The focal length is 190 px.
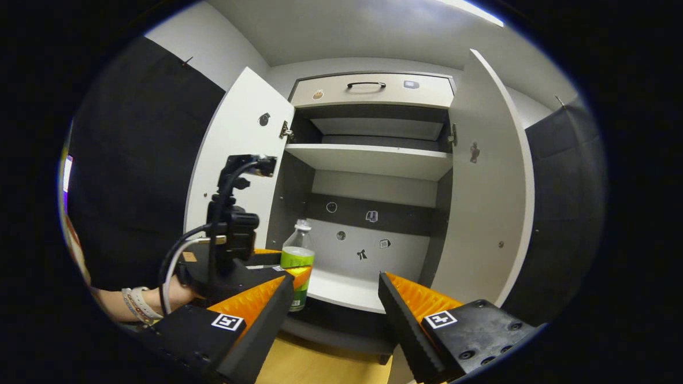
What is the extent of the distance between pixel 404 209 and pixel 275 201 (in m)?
0.43

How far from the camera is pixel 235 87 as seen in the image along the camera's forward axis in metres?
0.30

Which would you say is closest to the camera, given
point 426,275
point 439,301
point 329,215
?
point 439,301

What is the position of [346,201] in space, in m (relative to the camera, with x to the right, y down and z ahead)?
(0.019, 0.039, 0.688)

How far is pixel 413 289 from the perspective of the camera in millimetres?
104

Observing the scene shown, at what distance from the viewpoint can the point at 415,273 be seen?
0.57 metres

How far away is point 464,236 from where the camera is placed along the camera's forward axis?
26.1 centimetres

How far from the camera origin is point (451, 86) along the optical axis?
40.0 centimetres

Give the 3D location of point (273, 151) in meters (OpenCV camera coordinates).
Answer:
(-0.185, -0.127, 0.472)

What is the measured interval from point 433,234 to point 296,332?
0.61m

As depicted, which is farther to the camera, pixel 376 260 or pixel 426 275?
pixel 376 260

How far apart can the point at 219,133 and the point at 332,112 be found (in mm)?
371

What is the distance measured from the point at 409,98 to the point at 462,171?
27.7 cm

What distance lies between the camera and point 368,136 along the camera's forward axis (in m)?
0.75

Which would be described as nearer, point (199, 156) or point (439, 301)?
point (439, 301)

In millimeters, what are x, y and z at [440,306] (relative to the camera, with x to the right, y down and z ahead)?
(59, 75, 76)

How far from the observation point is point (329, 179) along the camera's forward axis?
723 millimetres

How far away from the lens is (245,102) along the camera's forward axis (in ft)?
1.11

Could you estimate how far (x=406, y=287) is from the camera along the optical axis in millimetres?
109

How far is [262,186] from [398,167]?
1.307 ft

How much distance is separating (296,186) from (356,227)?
0.887ft

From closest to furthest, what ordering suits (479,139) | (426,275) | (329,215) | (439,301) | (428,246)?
(439,301) → (479,139) → (426,275) → (428,246) → (329,215)

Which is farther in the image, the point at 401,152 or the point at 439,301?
the point at 401,152
